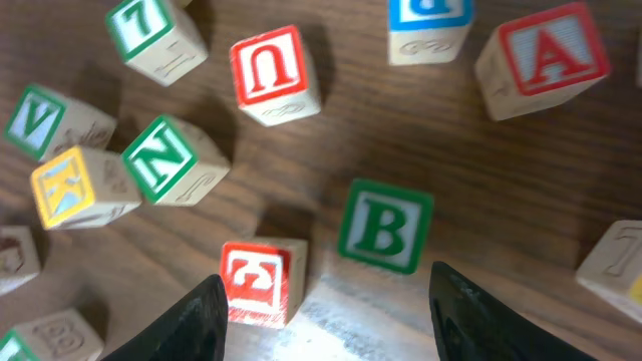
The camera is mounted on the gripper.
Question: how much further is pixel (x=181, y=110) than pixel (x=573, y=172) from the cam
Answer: about 4.3 cm

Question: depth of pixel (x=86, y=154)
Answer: about 15.3 cm

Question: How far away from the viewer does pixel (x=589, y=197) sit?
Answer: about 13.1 cm

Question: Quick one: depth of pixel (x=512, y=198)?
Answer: about 13.7 cm

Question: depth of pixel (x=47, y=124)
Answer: about 15.6 cm

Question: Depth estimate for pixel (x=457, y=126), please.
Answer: about 14.5 cm

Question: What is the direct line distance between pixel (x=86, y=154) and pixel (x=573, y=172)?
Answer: about 21.6 cm

